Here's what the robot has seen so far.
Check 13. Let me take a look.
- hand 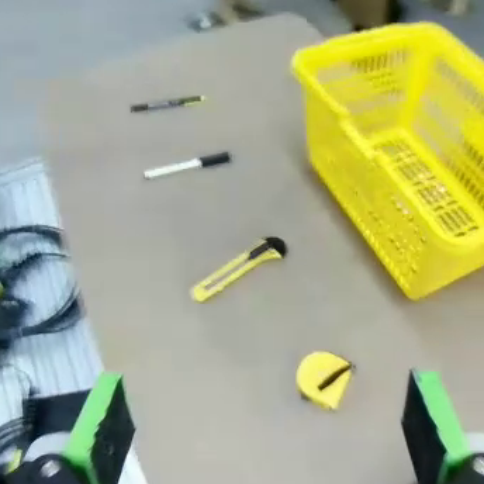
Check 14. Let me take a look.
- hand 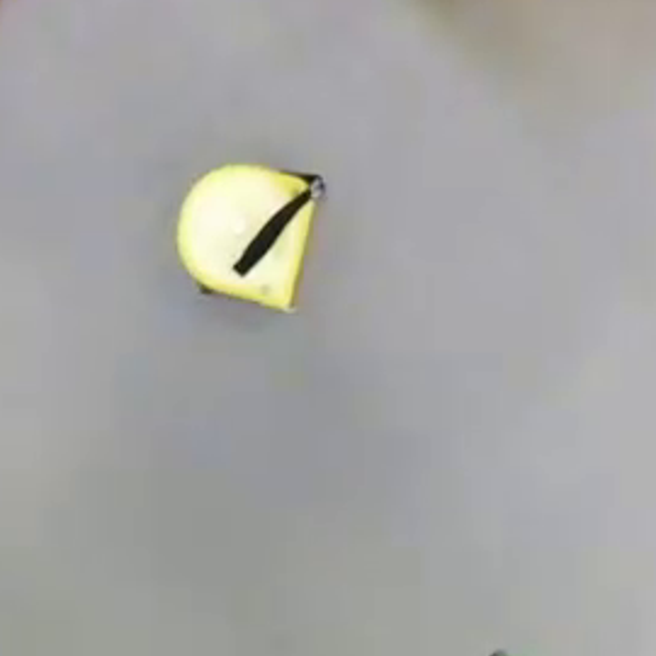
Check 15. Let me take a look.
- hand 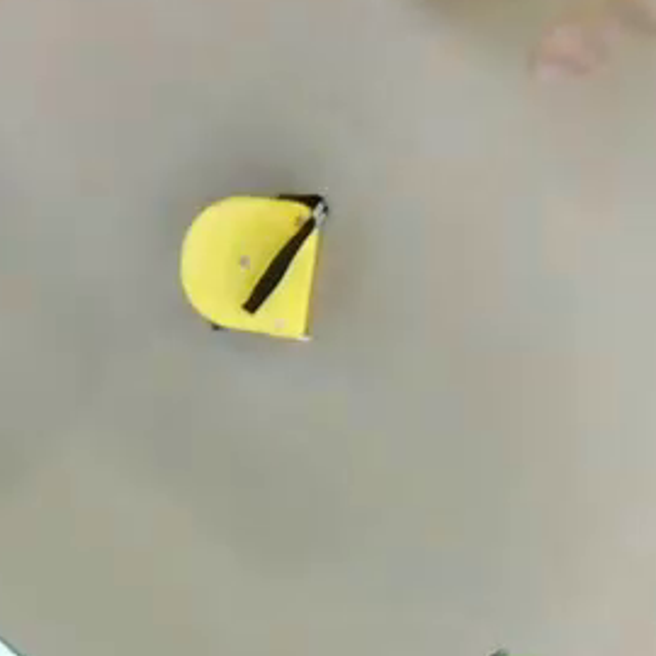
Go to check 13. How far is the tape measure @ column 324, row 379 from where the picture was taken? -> 56.4 centimetres
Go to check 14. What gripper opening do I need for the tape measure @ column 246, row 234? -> 5.9 centimetres
